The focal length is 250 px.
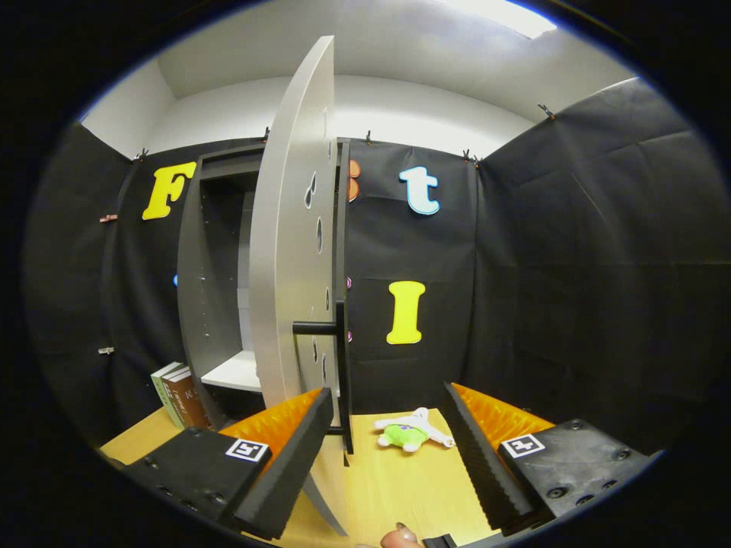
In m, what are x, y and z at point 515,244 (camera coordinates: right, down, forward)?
(0.650, -0.154, 0.941)

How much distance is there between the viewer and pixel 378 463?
49.9cm

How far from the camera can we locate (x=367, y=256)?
41.91 inches

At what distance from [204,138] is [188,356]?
1.349 meters

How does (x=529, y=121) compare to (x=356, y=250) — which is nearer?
(x=356, y=250)

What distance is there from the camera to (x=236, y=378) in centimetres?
50.9

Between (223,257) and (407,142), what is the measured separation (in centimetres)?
112.9

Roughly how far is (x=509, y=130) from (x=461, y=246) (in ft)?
4.403

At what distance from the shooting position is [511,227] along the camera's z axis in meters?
0.971

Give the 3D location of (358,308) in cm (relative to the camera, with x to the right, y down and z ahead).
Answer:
(-3.2, 16.8, 105.2)

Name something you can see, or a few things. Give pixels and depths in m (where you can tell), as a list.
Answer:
- dark cabinet (212, 289): 0.603 m
- wooden table (418, 487)
- white shelf (236, 371): 0.555 m
- small plush toy (410, 431): 0.604 m
- black bar handle (326, 329)

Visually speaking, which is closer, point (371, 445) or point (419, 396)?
point (371, 445)

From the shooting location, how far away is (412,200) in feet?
3.641

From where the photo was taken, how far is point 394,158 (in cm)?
110.0

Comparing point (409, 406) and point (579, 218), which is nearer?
point (579, 218)

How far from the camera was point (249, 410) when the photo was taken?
63.6 cm

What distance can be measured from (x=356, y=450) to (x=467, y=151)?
1712 millimetres

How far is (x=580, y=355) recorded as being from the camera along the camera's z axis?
538 mm
